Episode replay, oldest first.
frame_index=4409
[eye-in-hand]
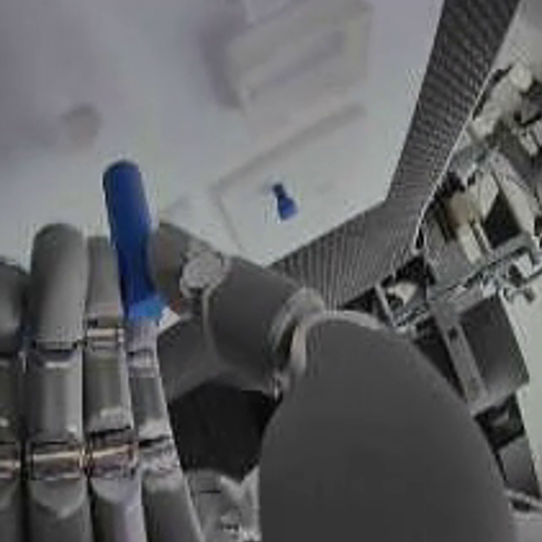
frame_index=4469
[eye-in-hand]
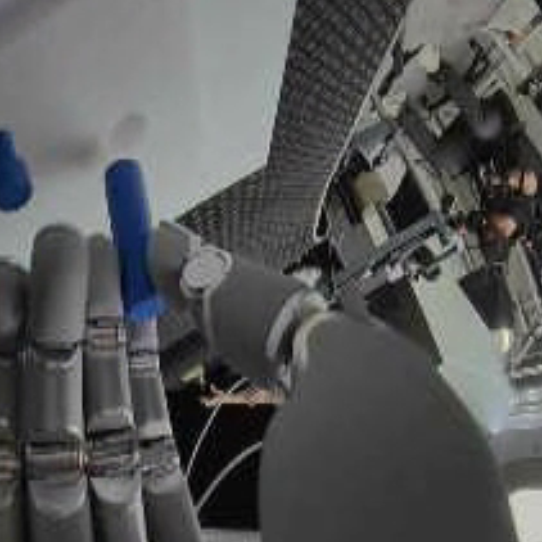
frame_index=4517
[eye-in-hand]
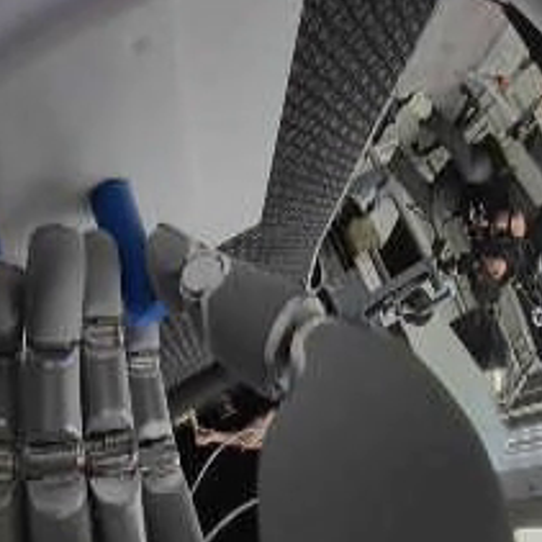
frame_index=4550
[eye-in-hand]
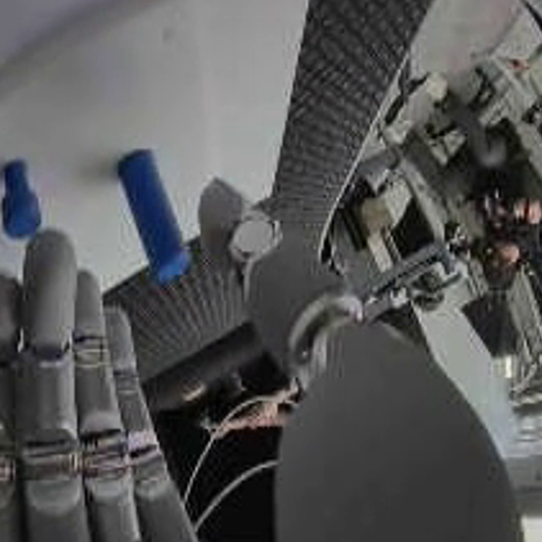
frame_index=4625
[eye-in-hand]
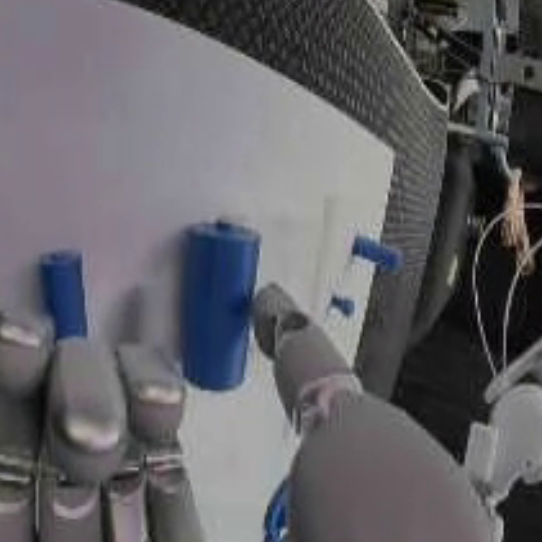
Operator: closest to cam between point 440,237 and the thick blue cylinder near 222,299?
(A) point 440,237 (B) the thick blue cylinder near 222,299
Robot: B
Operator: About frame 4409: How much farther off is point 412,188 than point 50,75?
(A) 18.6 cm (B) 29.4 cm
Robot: B
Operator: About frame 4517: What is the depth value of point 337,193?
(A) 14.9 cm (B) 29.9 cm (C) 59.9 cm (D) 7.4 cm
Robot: B
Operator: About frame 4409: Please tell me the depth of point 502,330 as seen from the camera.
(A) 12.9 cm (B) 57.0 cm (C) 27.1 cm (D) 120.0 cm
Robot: D
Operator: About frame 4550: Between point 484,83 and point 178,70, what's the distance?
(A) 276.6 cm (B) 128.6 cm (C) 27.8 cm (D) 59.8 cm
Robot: A
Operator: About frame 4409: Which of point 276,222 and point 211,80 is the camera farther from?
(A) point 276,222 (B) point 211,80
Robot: A
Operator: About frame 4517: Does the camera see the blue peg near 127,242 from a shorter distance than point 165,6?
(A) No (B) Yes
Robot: A
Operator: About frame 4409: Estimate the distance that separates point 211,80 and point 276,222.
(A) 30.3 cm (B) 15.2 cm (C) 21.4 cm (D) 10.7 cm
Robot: B
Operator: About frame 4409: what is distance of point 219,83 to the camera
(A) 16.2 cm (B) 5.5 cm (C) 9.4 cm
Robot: A
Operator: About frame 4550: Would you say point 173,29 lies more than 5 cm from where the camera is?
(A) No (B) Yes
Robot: B
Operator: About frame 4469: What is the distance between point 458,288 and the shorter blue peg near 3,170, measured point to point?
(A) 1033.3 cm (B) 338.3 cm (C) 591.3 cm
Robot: B
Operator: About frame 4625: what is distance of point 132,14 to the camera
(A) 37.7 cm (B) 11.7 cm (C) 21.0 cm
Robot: B
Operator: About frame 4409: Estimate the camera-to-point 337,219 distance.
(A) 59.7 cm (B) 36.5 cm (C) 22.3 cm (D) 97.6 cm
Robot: B
